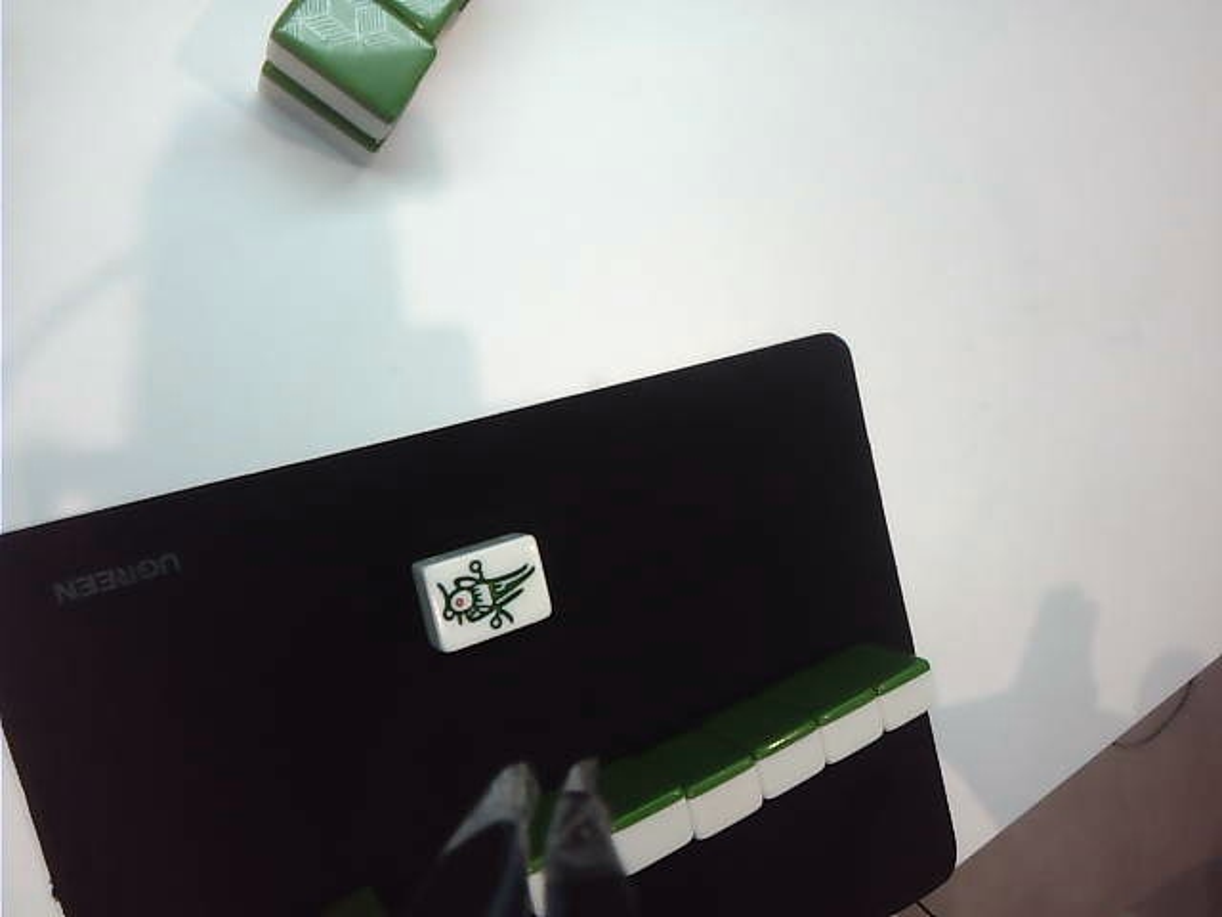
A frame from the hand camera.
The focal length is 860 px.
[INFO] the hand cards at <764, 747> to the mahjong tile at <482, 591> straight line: 13 cm.
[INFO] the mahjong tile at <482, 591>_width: 5 cm.
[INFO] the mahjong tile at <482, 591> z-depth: 31 cm.
